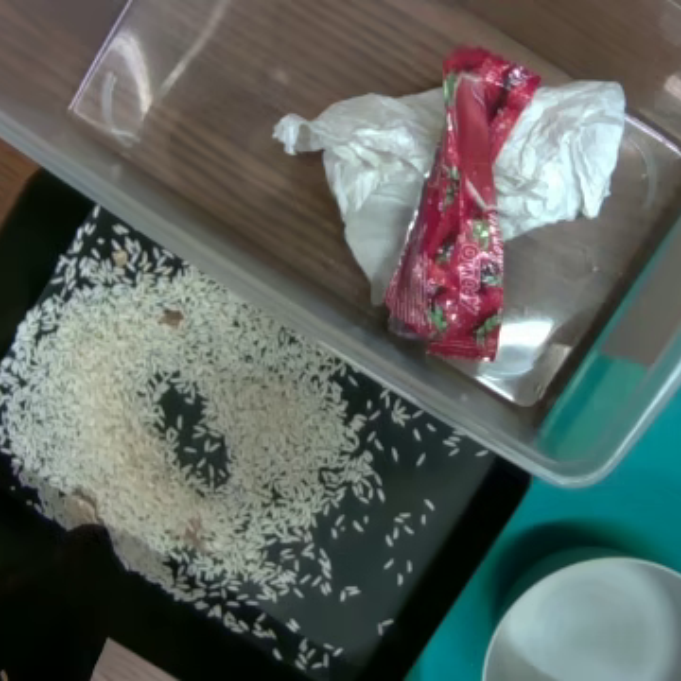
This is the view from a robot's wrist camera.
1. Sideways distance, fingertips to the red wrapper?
Right by 2 centimeters.
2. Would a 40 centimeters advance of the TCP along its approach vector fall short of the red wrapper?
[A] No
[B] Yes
A
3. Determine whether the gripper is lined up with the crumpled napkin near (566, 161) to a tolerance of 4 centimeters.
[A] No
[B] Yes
A
